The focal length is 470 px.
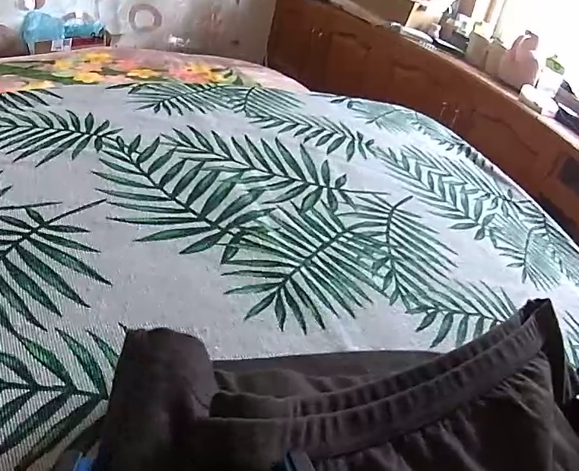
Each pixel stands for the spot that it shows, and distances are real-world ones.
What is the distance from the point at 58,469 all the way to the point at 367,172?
0.895 ft

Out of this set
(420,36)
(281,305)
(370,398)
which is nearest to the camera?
(370,398)

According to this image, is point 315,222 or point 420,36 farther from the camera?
point 420,36

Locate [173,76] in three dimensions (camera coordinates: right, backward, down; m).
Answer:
(-0.269, -1.123, -0.412)

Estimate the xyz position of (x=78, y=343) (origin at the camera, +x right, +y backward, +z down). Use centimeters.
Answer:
(-7.0, -14.2, 3.5)

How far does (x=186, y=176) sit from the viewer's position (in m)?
0.248

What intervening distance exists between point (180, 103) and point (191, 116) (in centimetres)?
2.5

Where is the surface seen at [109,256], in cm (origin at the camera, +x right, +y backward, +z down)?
(-7.2, -18.1, 0.7)

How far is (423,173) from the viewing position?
35.6 cm

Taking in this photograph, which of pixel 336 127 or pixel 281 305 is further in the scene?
pixel 336 127

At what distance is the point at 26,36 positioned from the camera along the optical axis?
1.508 m

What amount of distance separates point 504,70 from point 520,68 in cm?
6.6

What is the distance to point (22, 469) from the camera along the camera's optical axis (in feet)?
0.333

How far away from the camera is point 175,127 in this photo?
0.966ft

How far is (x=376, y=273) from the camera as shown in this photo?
228 mm

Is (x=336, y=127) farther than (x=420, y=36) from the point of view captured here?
No

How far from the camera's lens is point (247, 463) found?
10.3 centimetres

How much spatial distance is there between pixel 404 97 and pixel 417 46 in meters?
0.196

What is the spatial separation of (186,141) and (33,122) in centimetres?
9.8

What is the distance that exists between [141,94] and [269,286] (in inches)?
8.18

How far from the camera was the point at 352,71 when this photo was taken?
176.3 centimetres

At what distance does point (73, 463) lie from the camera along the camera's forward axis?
0.297ft

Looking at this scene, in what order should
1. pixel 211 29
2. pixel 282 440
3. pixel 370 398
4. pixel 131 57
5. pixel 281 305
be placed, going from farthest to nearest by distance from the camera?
pixel 211 29 > pixel 131 57 > pixel 281 305 > pixel 370 398 > pixel 282 440
